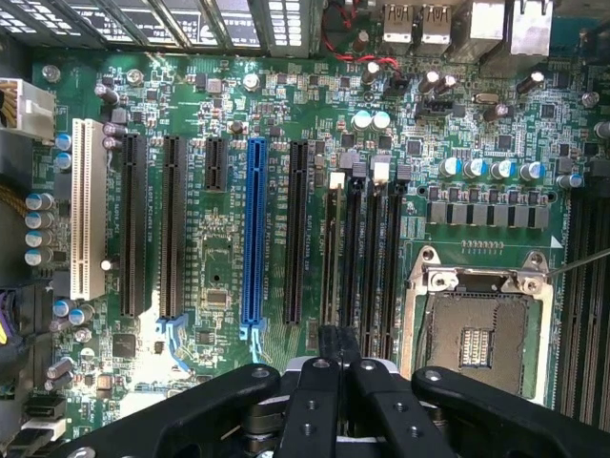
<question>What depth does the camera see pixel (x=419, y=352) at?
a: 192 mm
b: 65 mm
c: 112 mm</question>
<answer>a</answer>
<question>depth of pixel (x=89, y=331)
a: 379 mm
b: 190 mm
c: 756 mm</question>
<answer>b</answer>
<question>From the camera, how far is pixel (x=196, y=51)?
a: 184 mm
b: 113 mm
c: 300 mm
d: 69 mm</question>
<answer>a</answer>
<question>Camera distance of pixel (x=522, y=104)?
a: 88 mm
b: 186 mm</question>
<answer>b</answer>
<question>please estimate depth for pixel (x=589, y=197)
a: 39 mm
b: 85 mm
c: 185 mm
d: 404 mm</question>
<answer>c</answer>
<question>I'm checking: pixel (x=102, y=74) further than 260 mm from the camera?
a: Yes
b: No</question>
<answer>b</answer>
